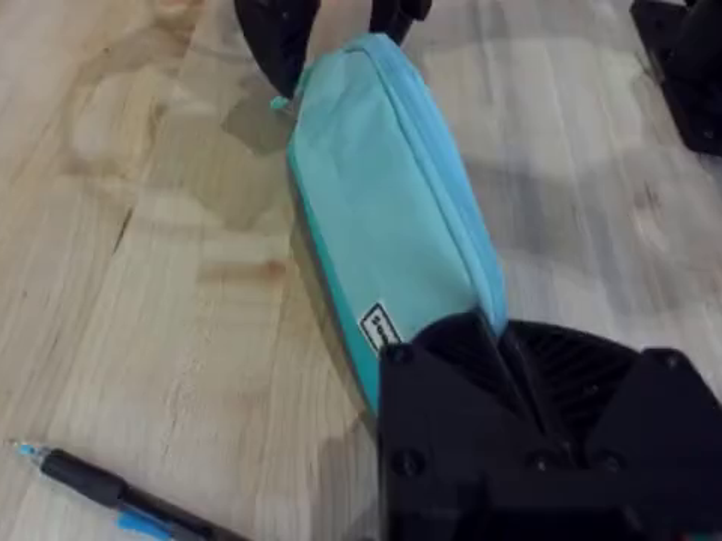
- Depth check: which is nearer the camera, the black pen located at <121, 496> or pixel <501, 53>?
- The black pen located at <121, 496>.
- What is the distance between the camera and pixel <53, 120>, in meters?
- 0.34 meters.
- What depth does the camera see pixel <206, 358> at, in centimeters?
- 27 centimeters.
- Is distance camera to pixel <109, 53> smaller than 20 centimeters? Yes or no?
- No.
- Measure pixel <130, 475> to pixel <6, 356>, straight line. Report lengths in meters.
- 0.08 meters.
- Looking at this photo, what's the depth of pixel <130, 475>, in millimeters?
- 240 millimeters.
